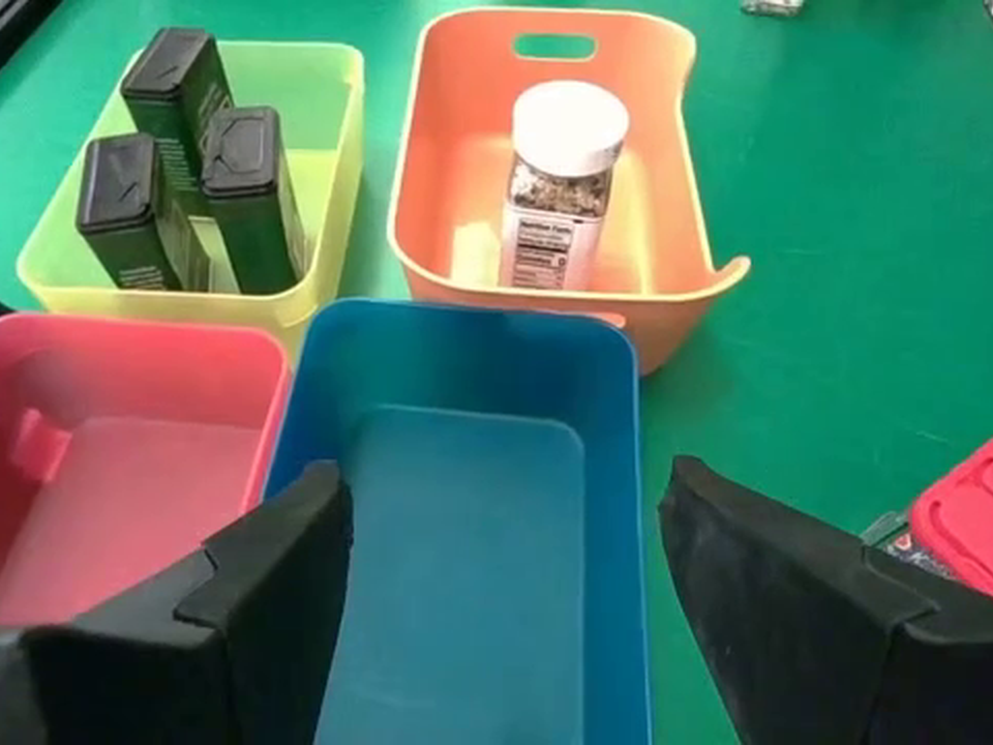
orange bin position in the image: 683,228
